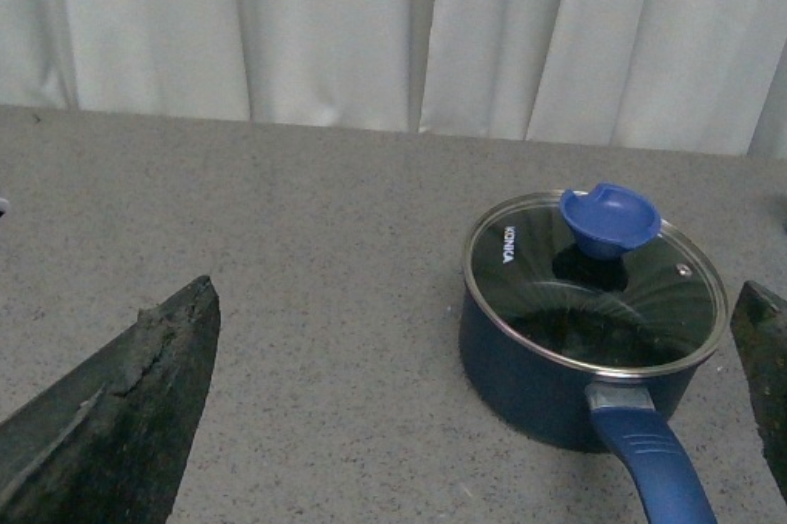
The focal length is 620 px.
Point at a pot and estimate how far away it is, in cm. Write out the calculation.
Location: (550, 270)
Opposite edges: (464, 361), (698, 366)
Size in pixels = √((698 - 464)² + (366 - 361)²) = 234 px
Physical size ≈ 14.5 cm
Depth = focal length · physical size / size in pixels = 620 · 14.5 / 234 = 38.4 cm
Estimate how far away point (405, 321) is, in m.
0.471
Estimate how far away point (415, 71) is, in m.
0.690
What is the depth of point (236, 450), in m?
0.372
